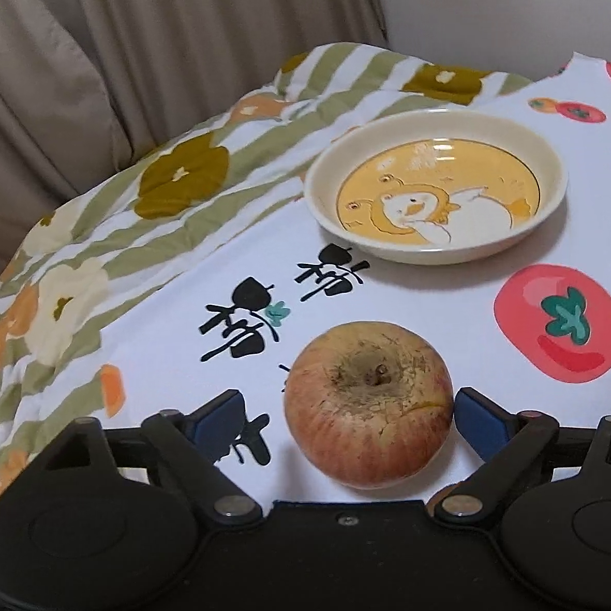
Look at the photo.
Which thirds line would the cream duck plate near column 552, row 181 have to cross the centre of the frame to reach: left or right?
left
To grab the cream duck plate near column 552, row 181, should the gripper move toward the left or right side of the image?
right
